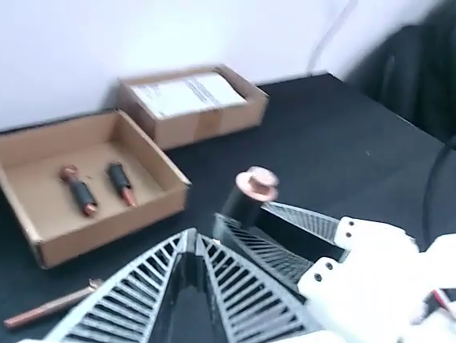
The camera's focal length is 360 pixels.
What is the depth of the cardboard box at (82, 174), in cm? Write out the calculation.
Physical size ≈ 14.9 cm
Edge pixels: (11, 206), (154, 144)
Apparent size = √((154 − 11)² + (206 − 144)²) = 156 px
Depth = focal length × physical size ÷ apparent size = 360 × 14.9 ÷ 156 = 34.4 cm
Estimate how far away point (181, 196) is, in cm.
37.2
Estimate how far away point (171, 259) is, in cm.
11.2
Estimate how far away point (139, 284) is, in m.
0.10
